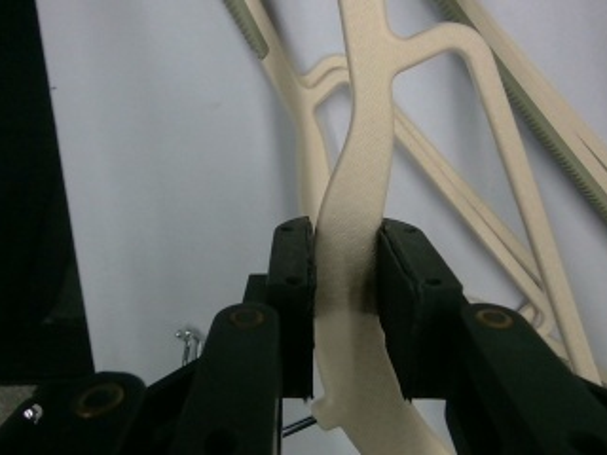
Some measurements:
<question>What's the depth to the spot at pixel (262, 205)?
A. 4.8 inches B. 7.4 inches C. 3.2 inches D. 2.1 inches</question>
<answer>B</answer>
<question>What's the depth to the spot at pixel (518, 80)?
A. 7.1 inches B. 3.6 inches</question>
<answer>A</answer>
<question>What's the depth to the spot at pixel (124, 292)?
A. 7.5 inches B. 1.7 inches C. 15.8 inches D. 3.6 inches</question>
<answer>A</answer>
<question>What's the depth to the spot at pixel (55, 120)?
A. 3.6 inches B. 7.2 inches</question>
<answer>B</answer>
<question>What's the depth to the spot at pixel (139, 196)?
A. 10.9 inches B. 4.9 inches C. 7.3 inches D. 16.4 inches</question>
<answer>C</answer>
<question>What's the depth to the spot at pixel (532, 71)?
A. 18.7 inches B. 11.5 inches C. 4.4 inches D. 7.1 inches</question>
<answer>D</answer>
